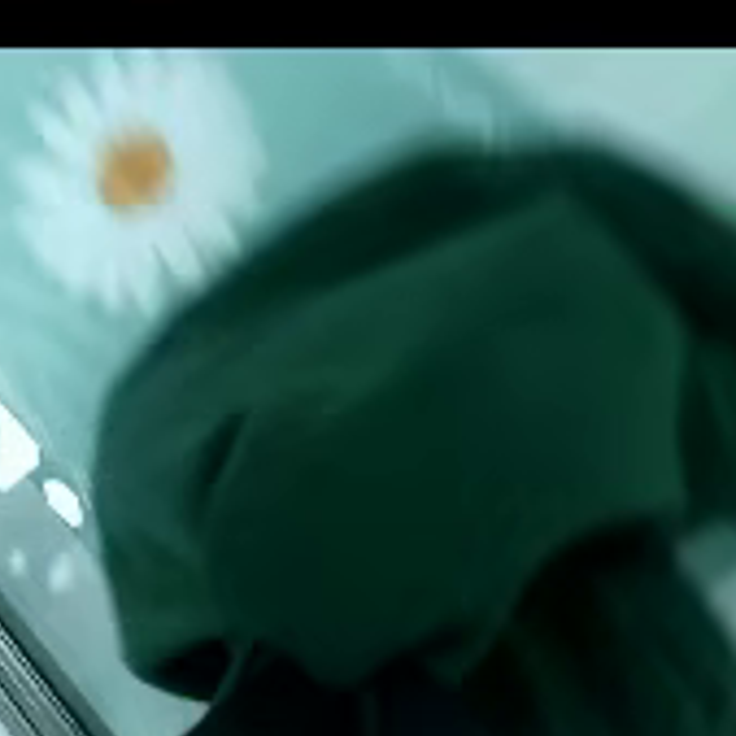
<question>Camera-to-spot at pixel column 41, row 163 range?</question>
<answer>About 46.9 cm.</answer>
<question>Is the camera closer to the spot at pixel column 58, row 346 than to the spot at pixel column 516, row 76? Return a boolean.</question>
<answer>False</answer>
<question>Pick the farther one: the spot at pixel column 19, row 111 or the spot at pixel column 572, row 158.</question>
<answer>The spot at pixel column 19, row 111 is the farther one.</answer>
